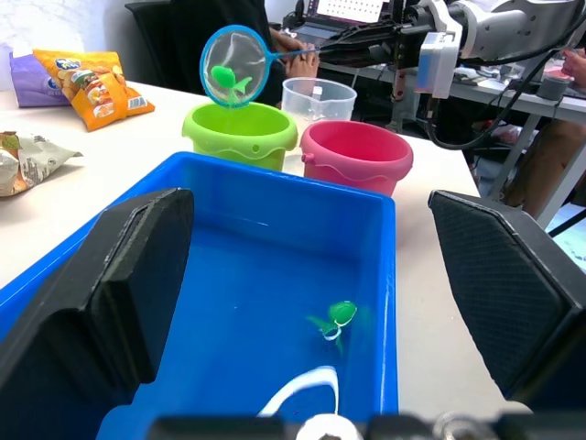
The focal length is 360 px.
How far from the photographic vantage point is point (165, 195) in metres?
0.079

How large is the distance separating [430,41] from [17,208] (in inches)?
17.26

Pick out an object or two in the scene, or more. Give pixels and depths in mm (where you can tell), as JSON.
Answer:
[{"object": "large clear plastic measuring cup", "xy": [316, 97]}, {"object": "tiny green toy fish", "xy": [225, 77], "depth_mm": 354}]

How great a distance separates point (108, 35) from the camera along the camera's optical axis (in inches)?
31.01

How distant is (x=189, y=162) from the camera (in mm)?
313

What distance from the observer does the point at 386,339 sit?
0.179m

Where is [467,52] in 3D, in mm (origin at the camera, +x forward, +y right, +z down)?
(358, 179, -170)

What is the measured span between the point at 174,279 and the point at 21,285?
5.32 inches

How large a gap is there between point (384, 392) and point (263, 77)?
1.039ft

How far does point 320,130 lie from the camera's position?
1.300 feet

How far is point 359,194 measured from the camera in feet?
0.950

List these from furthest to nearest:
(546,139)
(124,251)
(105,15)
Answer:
(546,139), (105,15), (124,251)

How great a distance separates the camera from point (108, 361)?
6.1cm

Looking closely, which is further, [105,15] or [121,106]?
[105,15]

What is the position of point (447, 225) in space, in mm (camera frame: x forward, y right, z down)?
(90, 39, 2)

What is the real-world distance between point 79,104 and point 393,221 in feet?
1.671

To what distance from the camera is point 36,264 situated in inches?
7.29

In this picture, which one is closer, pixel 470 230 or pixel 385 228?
pixel 470 230
